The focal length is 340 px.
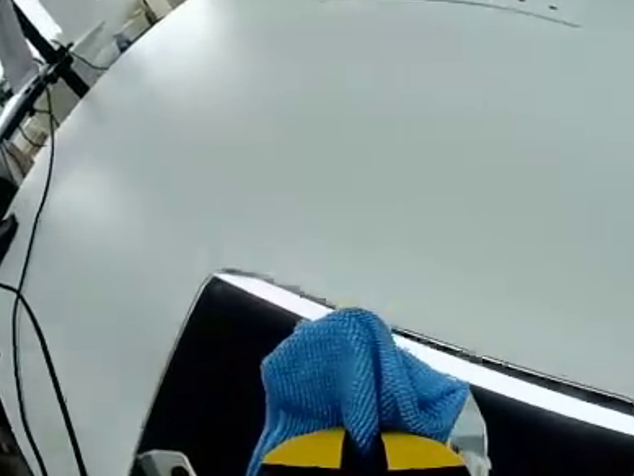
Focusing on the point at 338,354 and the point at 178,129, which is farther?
the point at 178,129

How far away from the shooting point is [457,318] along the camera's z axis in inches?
5.27

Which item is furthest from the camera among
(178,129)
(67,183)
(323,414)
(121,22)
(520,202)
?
(121,22)

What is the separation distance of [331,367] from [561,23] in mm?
367

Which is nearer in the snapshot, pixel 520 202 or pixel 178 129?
pixel 520 202

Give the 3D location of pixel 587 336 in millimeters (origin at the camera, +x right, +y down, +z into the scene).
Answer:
(117, 40, 109)

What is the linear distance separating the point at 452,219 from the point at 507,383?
0.269 ft

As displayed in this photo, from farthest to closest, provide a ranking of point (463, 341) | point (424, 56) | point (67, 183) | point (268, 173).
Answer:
1. point (67, 183)
2. point (424, 56)
3. point (268, 173)
4. point (463, 341)

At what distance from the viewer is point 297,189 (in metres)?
0.197

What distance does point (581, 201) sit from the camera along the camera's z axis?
0.458 ft

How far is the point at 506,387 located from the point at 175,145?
11.33 inches

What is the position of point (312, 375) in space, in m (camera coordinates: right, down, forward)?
(-0.002, 0.047, 0.112)

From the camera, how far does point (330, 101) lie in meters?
0.230

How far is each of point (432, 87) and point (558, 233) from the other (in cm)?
13.1

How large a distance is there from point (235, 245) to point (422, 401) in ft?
0.432

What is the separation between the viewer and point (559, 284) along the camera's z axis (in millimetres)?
125

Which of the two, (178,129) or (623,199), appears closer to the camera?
(623,199)

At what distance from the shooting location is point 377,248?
0.163 m

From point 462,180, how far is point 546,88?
0.114m

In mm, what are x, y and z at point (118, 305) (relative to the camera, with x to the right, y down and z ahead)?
(-137, 42, 203)

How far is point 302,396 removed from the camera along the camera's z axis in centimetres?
11.1

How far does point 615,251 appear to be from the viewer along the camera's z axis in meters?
0.121

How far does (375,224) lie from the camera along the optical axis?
0.170 metres
